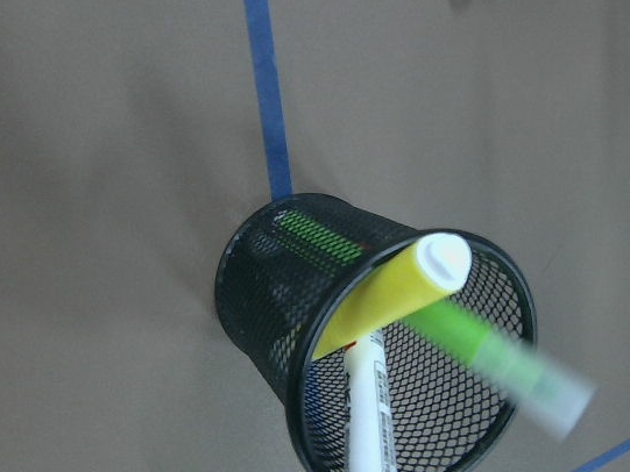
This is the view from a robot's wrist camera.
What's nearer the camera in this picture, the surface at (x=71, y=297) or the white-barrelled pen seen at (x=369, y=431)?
The white-barrelled pen seen at (x=369, y=431).
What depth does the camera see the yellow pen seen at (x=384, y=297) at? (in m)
Roughly 0.159 m.
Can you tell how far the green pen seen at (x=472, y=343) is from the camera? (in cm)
Roughly 16.9 cm.
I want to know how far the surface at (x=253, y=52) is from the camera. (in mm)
Roughly 216 mm.
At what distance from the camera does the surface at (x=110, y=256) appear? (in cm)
Roughly 21.2 cm.
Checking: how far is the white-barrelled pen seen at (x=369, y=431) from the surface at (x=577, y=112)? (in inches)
Roughly 8.7 in.
